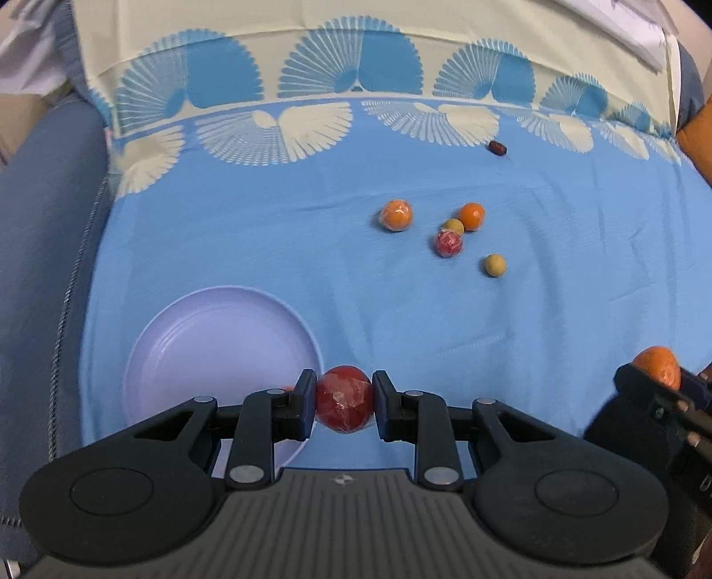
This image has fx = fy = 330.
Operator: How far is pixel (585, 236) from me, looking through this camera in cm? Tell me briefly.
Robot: Measured from the camera, pixel (585, 236) is 40.9 cm away.
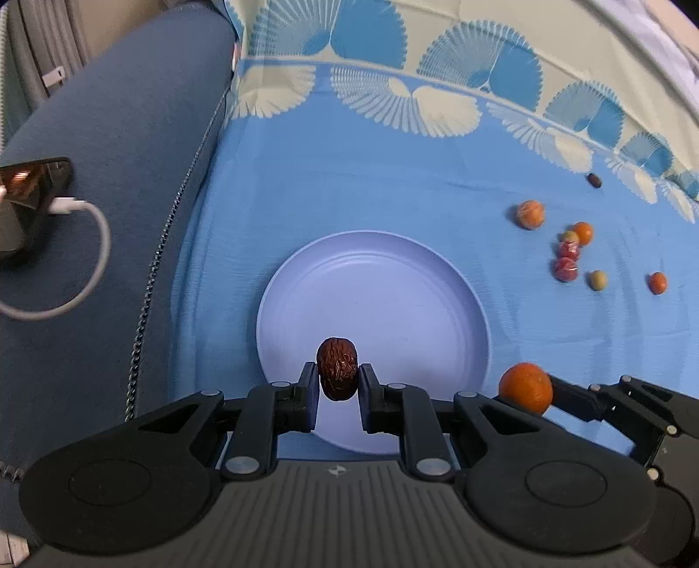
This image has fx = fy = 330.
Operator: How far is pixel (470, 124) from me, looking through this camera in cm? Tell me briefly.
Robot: Measured from the camera, pixel (470, 124) is 47.1 cm away.
